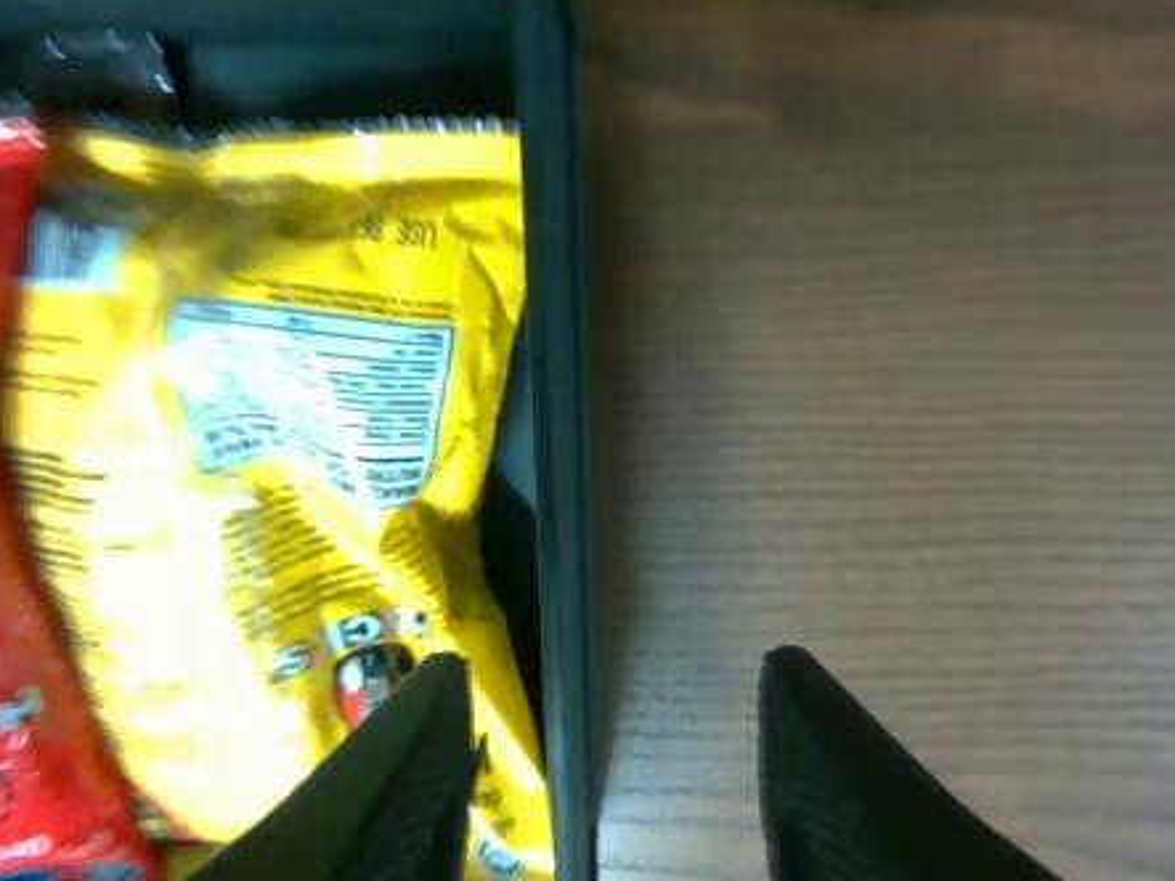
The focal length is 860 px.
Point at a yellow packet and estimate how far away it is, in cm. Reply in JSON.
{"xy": [255, 375], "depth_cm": 12.9}
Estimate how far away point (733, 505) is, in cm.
18.4
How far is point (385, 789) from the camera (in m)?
0.066
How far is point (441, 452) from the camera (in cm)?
13.9
